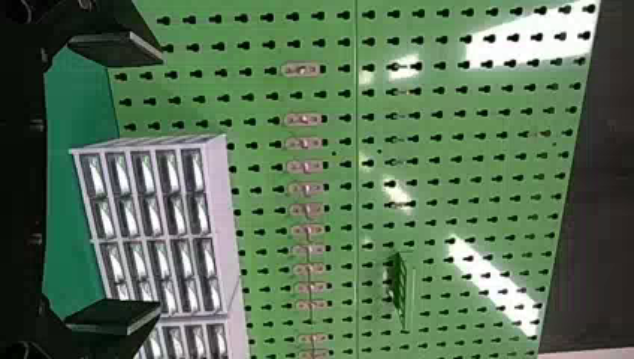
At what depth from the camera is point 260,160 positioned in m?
0.693

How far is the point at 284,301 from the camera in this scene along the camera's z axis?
78.5 cm

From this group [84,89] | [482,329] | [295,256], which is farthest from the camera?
[482,329]

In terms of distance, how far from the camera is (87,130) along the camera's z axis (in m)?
0.570

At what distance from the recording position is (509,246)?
2.540 feet

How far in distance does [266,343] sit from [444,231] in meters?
0.521

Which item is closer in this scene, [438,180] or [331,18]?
[331,18]

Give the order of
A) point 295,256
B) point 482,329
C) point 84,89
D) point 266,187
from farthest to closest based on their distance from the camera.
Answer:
point 482,329 > point 295,256 > point 266,187 > point 84,89

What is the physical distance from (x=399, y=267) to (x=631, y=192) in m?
0.651

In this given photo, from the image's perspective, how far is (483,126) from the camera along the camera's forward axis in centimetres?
69.6

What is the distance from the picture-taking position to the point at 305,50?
640 mm

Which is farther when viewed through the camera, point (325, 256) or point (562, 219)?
point (562, 219)

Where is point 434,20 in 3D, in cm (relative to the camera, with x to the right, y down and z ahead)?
(23.6, -32.0, 63.6)

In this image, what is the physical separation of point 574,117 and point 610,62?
17.4 centimetres

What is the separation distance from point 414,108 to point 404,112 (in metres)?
0.024

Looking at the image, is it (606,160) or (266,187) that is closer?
(266,187)

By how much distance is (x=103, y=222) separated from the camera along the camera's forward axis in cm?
55.4

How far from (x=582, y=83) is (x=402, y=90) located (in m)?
0.387

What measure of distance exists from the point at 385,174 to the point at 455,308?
1.336 feet

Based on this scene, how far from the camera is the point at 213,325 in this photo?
24.31 inches

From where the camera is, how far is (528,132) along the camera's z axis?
27.95 inches

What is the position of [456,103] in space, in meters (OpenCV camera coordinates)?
(0.299, -0.164, 0.681)

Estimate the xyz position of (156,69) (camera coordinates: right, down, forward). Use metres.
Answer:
(-0.315, -0.222, 0.634)
